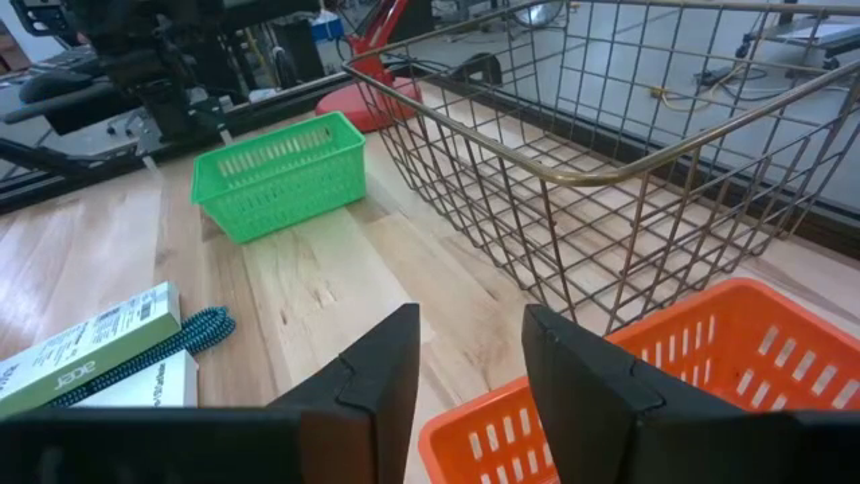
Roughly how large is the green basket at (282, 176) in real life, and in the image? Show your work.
Real size ≈ 13.7 cm
Edge pixels: (202, 205), (362, 152)
Apparent size = sqrt((362 - 202)^2 + (205 - 152)^2) = 169 px
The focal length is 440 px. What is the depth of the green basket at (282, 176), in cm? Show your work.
Distance = focal length * real size / apparent size = 440 * 13.7 / 169 = 35.7 cm
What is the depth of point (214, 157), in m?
0.435
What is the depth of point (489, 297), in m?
0.281
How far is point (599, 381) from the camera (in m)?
0.068
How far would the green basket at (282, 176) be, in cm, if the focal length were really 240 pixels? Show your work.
Distance = focal length * real size / apparent size = 240 * 13.7 / 169 = 19.5 cm
